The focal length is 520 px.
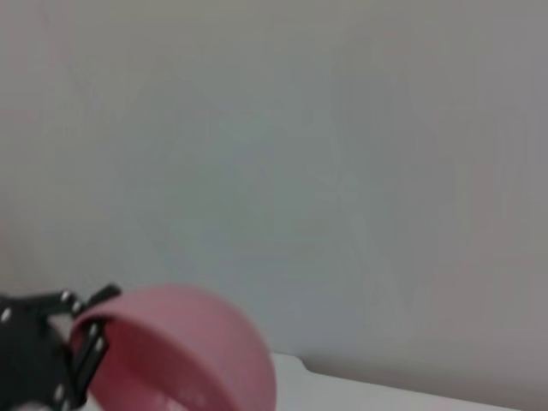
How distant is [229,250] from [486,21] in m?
0.409

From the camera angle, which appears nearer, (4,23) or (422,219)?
(422,219)

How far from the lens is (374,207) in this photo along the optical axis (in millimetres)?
504

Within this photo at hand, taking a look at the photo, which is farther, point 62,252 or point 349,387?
point 62,252

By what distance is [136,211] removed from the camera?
77.0cm

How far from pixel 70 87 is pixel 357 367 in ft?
1.801

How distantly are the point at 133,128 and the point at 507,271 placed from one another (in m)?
0.490

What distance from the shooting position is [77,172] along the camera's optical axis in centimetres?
83.4

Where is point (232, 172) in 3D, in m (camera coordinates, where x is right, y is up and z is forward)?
(-0.056, 0.040, 0.610)

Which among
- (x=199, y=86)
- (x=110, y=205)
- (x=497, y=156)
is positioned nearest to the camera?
(x=497, y=156)

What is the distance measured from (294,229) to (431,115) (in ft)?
0.697

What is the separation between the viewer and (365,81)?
457 mm

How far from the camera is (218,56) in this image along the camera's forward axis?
55.2 cm

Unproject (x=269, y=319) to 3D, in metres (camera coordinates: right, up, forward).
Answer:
(-0.014, -0.147, 0.675)

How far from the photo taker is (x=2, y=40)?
0.818m

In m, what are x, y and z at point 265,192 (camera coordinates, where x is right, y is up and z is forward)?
(-0.017, 0.017, 0.589)

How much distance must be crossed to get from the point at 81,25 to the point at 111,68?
70 millimetres

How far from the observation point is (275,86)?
0.520 metres

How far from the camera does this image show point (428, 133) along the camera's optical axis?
1.448 ft

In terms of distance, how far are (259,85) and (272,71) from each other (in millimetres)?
24

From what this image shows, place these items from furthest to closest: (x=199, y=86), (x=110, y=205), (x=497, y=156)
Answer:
(x=110, y=205) > (x=199, y=86) > (x=497, y=156)

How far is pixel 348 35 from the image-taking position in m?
0.450

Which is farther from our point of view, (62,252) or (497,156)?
(62,252)
